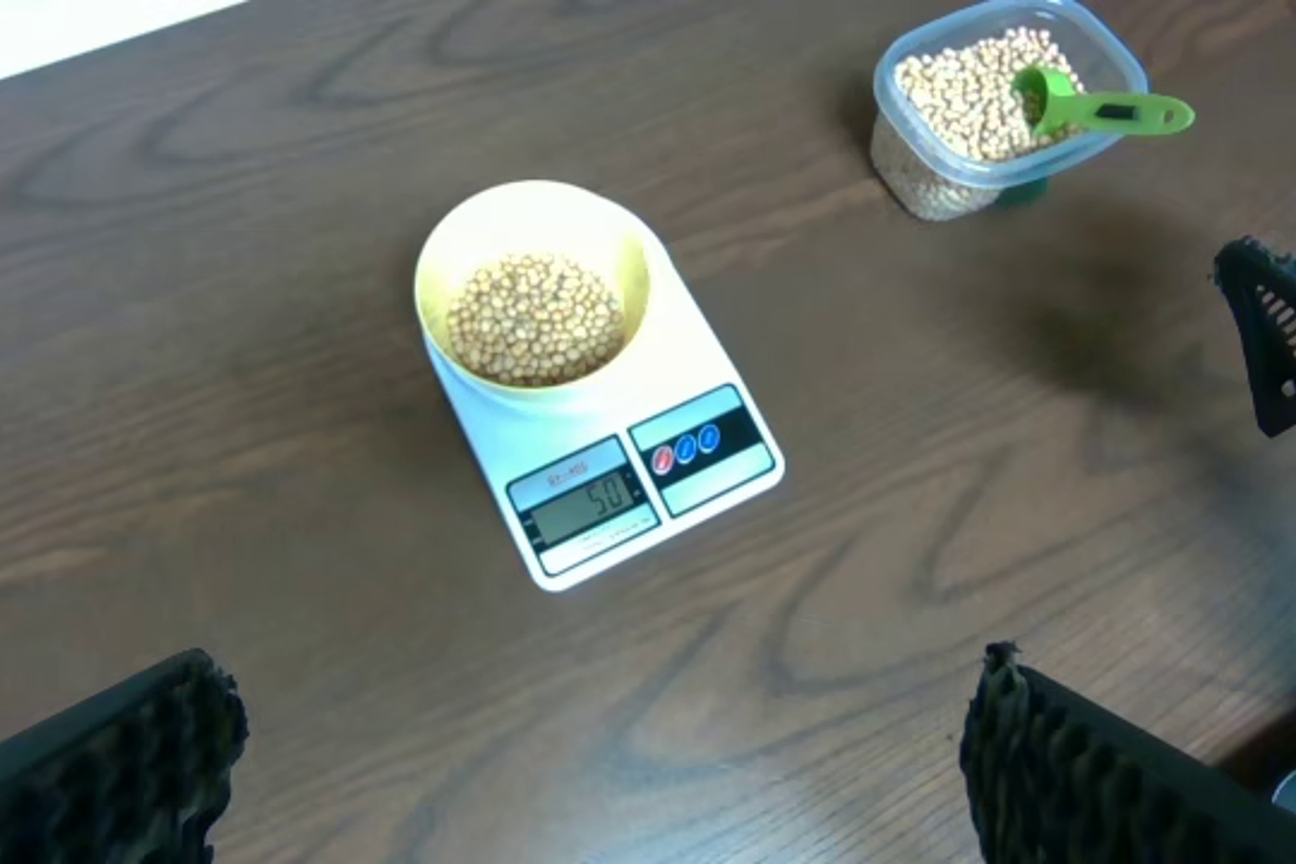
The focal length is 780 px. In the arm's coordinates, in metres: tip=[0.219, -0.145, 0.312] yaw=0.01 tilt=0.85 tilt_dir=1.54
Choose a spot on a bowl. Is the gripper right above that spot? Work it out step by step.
Bowl: at (442, 277)
Going straight down, the gripper lands at: (573, 747)
Error right in the image ≈ -0.075 m
Error up in the image ≈ 0.225 m
Image right, in the arm's axes = (cos(yaw), sin(yaw)) = (cos(0.01), sin(0.01)) = (1.000, 0.010)
Image up, in the arm's axes = (-sin(yaw), cos(yaw)) = (-0.010, 1.000)
Move = error right × image right + error up × image up = -0.075 × (1.000, 0.010) + 0.225 × (-0.010, 1.000) = (-0.077, 0.224) m
Goal = tip + move = (0.219, -0.145) + (-0.077, 0.224) = (0.142, 0.079) m
Length of the move = √((-0.077)² + 0.224²) = 0.237 m
Lined up (within 0.02 m)? 0.237 ≥ 0.02, so no
